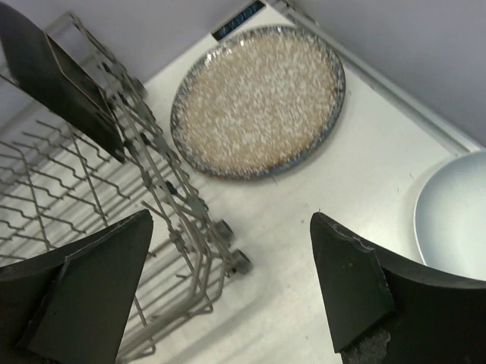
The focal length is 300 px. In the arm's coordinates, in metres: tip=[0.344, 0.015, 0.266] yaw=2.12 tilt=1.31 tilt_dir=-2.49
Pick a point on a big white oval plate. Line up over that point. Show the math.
Big white oval plate: at (456, 212)
Spot straight below the gripper: (310, 274)
Offset right in the picture: about 0.164 m
Offset up in the picture: about 0.058 m
Picture right, in the arm's axes = (cos(yaw), sin(yaw)) = (cos(2.12), sin(2.12)) = (-0.522, 0.853)
Picture up, in the arm's axes = (-sin(yaw), cos(yaw)) = (-0.853, -0.522)
Move = offset right * picture right + offset up * picture up = 0.164 * (-0.522, 0.853) + 0.058 * (-0.853, -0.522) = (-0.135, 0.110) m
Target = tip + move = (0.344, 0.015) + (-0.135, 0.110) = (0.209, 0.125) m
Length of the move = sqrt((-0.135)^2 + 0.110^2) = 0.174 m
Already lined up (within 0.02 m)? 0.174 >= 0.02, so no
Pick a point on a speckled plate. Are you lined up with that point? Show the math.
Speckled plate: at (258, 98)
Spot straight below the gripper: (310, 274)
Offset right in the picture: about -0.054 m
Offset up in the picture: about 0.263 m
Picture right, in the arm's axes = (cos(yaw), sin(yaw)) = (cos(2.12), sin(2.12)) = (-0.522, 0.853)
Picture up, in the arm's axes = (-sin(yaw), cos(yaw)) = (-0.853, -0.522)
Move = offset right * picture right + offset up * picture up = -0.054 * (-0.522, 0.853) + 0.263 * (-0.853, -0.522) = (-0.196, -0.183) m
Target = tip + move = (0.344, 0.015) + (-0.196, -0.183) = (0.148, -0.168) m
Length of the move = sqrt((-0.196)^2 + (-0.183)^2) = 0.268 m
Lined up (within 0.02 m)? 0.268 >= 0.02, so no
